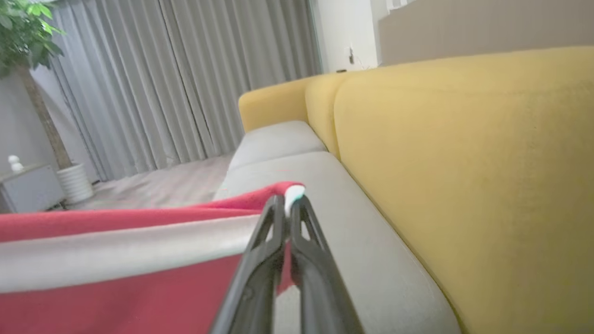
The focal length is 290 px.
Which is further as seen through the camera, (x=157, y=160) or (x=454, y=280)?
(x=157, y=160)

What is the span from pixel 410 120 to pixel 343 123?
63.4 cm

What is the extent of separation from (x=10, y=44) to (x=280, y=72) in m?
2.520

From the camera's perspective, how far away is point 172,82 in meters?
3.357

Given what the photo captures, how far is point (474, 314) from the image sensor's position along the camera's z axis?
45.8 centimetres

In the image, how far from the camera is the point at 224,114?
3506mm

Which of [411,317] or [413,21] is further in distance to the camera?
[413,21]

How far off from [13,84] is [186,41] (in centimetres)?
170.9

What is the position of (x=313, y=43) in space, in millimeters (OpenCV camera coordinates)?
(189, -1405, 3407)

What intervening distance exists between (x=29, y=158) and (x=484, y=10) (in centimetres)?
355.8

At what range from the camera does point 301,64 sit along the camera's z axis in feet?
11.315

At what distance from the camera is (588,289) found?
1.224 feet

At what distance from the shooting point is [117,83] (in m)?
3.299

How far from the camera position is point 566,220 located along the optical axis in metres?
0.347

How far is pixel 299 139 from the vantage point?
6.024 ft

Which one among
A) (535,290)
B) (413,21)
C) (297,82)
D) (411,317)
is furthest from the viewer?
(297,82)

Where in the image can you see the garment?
(52,311)

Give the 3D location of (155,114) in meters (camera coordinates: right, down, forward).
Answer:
(-1.679, -0.622, 3.429)

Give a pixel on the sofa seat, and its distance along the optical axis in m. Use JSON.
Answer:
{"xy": [379, 276], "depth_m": 0.531}
